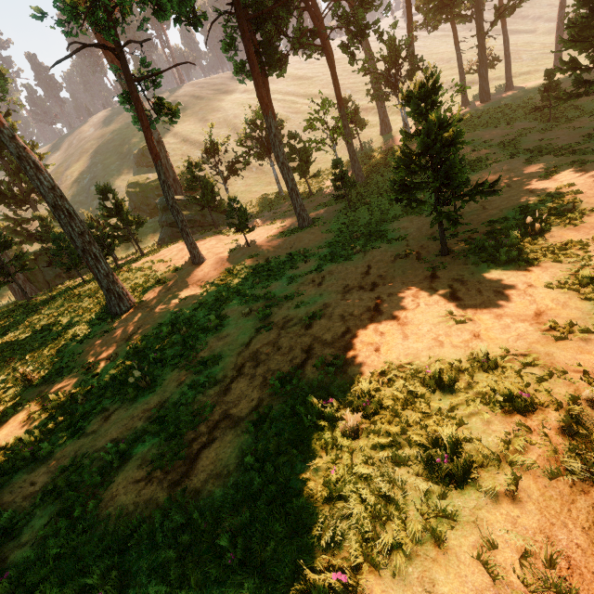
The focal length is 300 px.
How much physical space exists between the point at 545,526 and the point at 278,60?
29.1 meters

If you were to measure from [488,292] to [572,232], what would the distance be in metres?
4.69

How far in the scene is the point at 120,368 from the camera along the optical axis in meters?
11.2

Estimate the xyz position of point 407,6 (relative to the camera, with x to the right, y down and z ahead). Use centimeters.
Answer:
(1072, -2814, 2872)

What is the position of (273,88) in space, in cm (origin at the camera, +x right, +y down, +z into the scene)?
(-494, -4347, 6197)

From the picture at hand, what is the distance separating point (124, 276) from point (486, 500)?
20646 mm

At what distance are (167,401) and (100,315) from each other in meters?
9.73

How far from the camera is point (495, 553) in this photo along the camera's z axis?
317cm

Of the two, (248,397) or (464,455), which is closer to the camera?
(464,455)

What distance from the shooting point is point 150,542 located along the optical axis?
4793 millimetres

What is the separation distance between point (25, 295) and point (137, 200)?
856 inches

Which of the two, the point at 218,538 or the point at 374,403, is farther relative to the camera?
the point at 374,403

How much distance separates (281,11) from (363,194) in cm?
1320

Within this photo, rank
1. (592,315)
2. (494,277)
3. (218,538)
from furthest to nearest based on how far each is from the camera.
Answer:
1. (494,277)
2. (592,315)
3. (218,538)

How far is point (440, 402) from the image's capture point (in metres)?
5.03

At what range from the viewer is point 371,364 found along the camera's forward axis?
21.4 ft

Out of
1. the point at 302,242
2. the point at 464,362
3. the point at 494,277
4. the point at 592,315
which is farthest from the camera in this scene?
the point at 302,242

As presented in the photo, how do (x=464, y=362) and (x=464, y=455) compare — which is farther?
(x=464, y=362)

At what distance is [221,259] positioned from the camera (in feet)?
64.5

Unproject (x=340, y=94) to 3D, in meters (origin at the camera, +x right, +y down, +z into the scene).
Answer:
(3.45, -16.22, 23.75)

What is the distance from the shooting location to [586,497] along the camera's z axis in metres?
3.48

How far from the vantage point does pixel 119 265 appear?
77.6 ft

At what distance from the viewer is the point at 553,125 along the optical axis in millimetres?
22609
